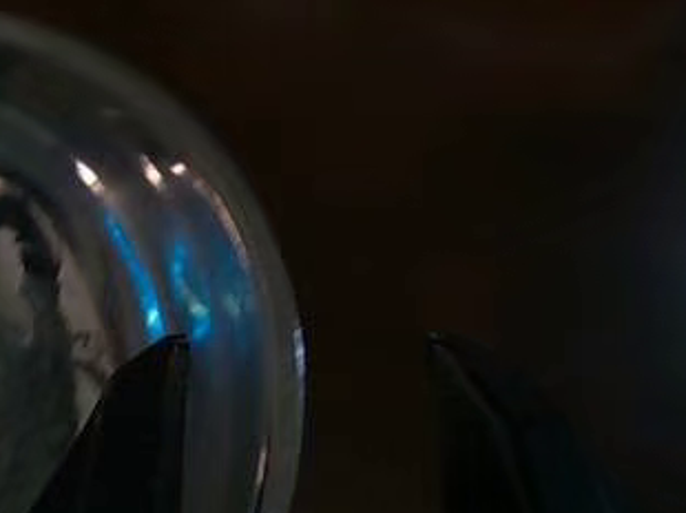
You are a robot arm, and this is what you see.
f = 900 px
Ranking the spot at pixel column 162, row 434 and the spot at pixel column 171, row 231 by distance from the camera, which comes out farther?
the spot at pixel column 171, row 231
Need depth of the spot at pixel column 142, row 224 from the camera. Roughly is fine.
about 6in
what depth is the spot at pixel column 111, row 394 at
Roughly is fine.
about 4in
